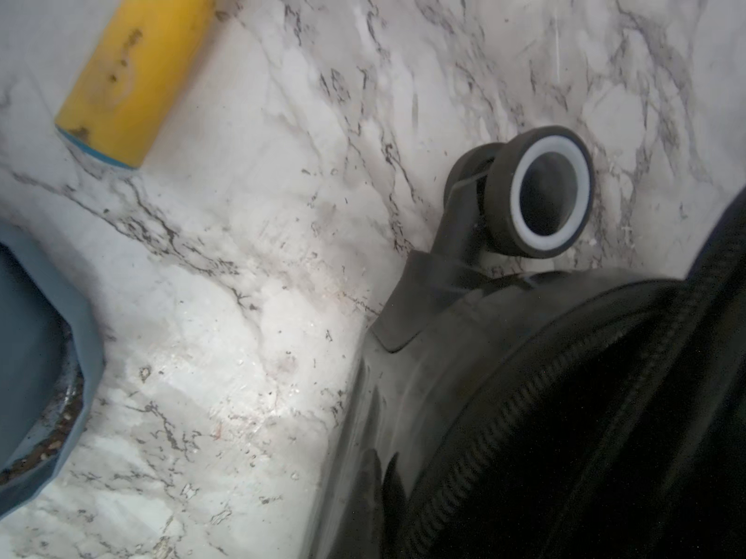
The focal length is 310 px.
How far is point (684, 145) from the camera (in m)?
0.22
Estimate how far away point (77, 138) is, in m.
0.10
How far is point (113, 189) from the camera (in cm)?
12.9
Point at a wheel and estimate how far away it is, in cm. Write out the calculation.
Position in the image: (538, 222)
Endpoints: (485, 185), (592, 197)
Apparent size = √((592 − 485)² + (197 − 185)²) = 108 px
True size ≈ 4.7 cm
Distance from the camera = focal length × true size ÷ apparent size = 310 × 4.7 ÷ 108 = 13.5 cm
